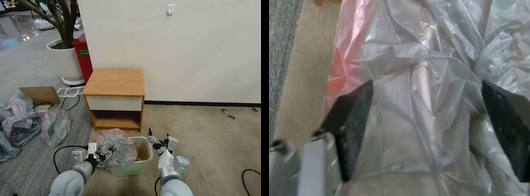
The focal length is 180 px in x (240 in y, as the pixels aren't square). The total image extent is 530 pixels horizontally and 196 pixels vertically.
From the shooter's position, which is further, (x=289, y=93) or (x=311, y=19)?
(x=311, y=19)

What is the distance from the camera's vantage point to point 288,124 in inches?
13.52

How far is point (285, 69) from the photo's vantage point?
0.376 meters

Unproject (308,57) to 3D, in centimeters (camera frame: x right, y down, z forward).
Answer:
(-19.5, -6.5, 39.0)

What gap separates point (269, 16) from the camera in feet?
1.321

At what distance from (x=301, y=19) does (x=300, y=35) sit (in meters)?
0.035

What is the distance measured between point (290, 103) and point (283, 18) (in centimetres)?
15.8

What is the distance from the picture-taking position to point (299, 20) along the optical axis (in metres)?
0.412

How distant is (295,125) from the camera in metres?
0.344

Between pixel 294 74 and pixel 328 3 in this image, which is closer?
pixel 294 74

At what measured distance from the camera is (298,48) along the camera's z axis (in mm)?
392

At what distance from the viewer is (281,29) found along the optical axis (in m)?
0.399

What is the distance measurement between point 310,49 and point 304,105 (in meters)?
0.098

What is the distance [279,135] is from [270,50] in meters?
0.142

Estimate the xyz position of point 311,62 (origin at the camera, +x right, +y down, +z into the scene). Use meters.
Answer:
(-0.186, -0.057, 0.390)

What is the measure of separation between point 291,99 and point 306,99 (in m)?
0.026

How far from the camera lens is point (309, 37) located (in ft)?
1.327

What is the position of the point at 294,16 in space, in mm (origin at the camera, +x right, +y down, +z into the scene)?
(-239, -141, 415)

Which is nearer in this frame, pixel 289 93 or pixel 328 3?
pixel 289 93

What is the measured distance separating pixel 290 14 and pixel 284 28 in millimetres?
31

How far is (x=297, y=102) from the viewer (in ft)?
1.178
